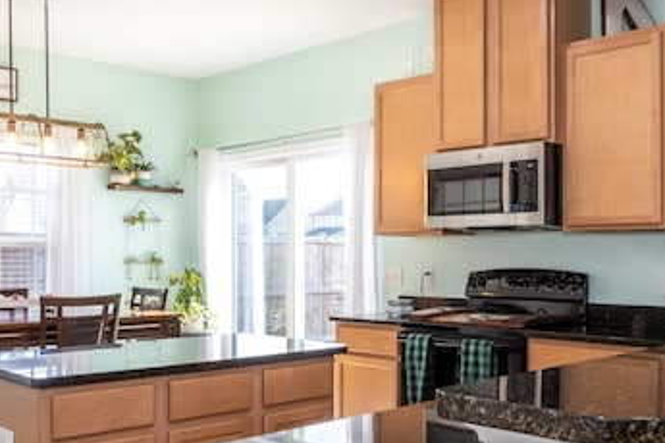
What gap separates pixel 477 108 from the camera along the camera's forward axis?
3953 mm

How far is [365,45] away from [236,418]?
3131 mm

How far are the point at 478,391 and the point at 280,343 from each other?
2138mm

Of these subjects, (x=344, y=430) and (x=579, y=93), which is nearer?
(x=344, y=430)

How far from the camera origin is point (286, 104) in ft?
18.4

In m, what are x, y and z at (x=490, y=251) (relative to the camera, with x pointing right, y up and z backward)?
(0.89, -0.17, -4.37)

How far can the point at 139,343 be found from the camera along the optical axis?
304 centimetres

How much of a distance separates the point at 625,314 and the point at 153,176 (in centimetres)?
381

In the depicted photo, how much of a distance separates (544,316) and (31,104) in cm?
380

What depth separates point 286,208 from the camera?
5683 mm

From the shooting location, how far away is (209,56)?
572 centimetres

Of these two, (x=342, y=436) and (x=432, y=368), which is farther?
(x=432, y=368)

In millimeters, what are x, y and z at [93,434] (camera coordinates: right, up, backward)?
(-723, -643, -2230)

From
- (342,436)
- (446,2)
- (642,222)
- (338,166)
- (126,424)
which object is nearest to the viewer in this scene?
(342,436)

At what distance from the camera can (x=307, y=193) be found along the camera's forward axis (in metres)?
5.56

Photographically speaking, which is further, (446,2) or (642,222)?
(446,2)

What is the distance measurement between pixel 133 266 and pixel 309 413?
348cm

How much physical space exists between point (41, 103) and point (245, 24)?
1.68m

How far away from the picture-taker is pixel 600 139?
361cm

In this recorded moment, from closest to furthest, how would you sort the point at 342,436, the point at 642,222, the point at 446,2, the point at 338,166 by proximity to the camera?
1. the point at 342,436
2. the point at 642,222
3. the point at 446,2
4. the point at 338,166

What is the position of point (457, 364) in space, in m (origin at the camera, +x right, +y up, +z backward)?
(0.61, -0.70, -3.72)

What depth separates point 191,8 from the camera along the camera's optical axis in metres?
4.61

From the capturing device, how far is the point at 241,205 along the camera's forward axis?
6083mm
